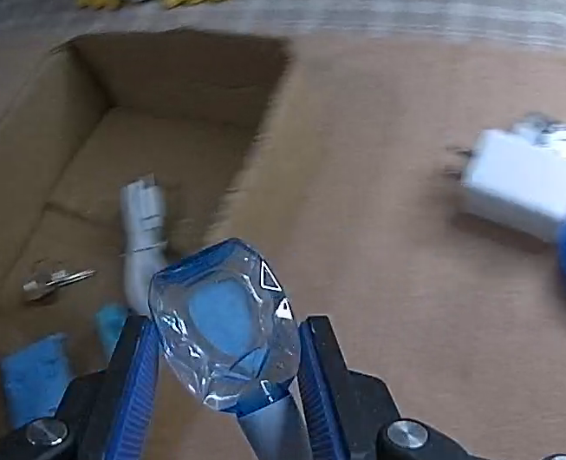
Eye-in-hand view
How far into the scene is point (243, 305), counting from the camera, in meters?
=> It's about 0.12 meters away.
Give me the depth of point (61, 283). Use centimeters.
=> Depth: 27 centimeters.
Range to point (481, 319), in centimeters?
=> That's 21 centimeters.
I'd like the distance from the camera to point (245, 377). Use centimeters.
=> 11 centimeters or so.
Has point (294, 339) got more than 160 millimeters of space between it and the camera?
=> No.
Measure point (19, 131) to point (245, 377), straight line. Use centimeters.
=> That's roughly 24 centimeters.
